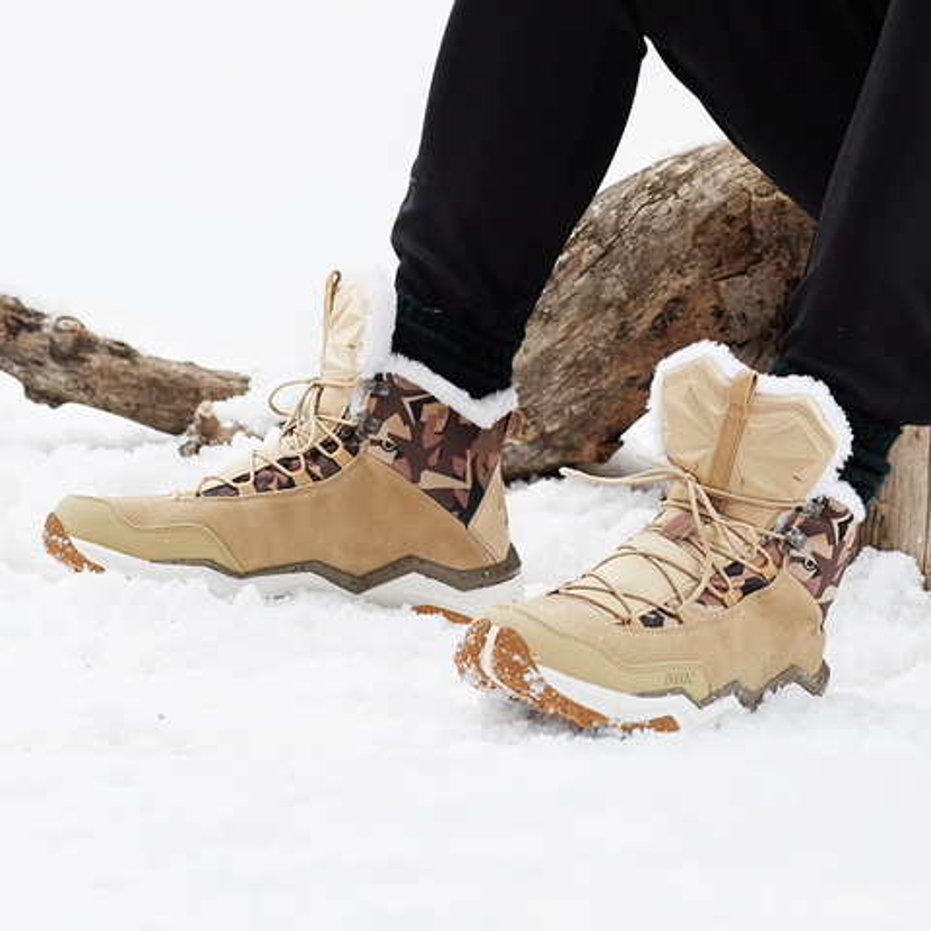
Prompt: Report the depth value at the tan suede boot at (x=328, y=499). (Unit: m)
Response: ~0.777 m.

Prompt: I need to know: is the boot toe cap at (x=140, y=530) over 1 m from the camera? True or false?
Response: False.

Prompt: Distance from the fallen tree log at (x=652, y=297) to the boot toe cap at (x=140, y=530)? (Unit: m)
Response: ~0.481 m.

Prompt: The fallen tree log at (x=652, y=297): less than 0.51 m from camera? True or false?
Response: False.

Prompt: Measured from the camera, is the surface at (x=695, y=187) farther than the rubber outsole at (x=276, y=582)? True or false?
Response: True.

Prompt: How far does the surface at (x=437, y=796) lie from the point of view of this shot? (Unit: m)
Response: ~0.550 m.

